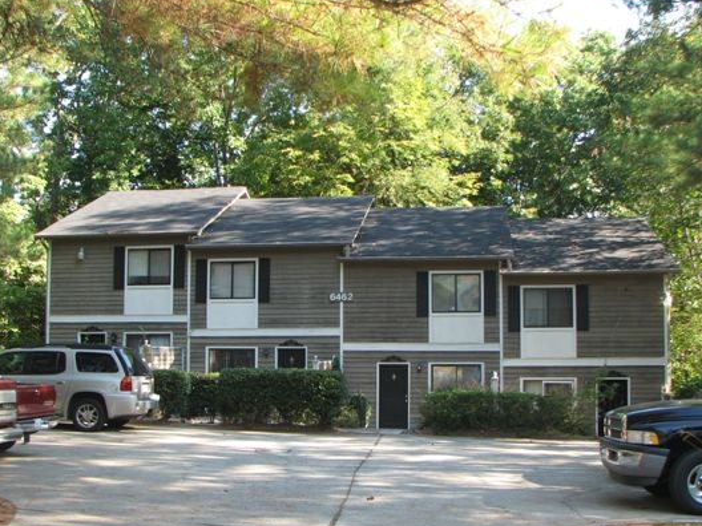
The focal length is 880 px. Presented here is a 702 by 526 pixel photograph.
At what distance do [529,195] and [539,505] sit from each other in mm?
29163

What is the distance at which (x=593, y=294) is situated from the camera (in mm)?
26516

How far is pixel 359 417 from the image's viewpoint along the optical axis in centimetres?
2357

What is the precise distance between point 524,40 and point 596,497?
18.8ft

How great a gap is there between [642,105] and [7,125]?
14184 mm

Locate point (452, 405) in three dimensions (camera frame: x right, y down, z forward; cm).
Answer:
(259, 363, 2233)

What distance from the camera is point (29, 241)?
70.1 ft

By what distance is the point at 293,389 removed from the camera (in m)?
22.4

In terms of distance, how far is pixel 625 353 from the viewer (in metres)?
26.3

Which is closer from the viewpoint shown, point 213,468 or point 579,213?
point 213,468

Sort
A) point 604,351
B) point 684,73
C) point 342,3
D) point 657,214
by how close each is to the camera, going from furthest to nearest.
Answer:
point 657,214 → point 604,351 → point 684,73 → point 342,3

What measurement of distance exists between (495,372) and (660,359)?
4909 millimetres

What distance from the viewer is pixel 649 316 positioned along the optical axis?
1033 inches

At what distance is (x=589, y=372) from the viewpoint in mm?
26438

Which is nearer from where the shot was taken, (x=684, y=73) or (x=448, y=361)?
(x=684, y=73)

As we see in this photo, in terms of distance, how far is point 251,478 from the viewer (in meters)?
11.9

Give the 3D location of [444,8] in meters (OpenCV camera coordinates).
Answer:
(1.05, -2.85, 9.86)

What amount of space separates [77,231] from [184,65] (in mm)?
17749

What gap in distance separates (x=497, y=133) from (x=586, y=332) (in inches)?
594

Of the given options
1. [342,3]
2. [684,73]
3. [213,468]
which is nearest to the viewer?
[342,3]

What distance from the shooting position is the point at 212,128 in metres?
39.0

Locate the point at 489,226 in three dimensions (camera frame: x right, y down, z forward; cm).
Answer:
(447, -117, 2821)

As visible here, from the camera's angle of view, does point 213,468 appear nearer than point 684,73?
Yes
